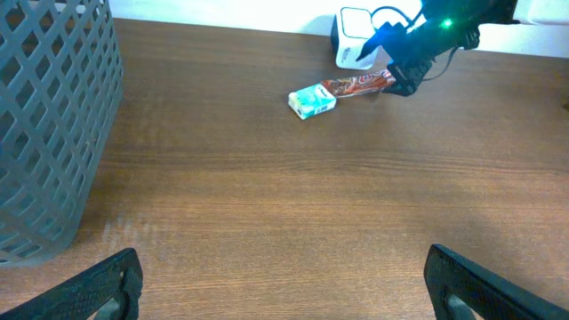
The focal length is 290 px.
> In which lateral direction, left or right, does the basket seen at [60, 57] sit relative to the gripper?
left
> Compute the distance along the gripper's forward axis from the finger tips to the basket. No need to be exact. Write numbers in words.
two hundred twenty-one millimetres
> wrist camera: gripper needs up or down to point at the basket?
up
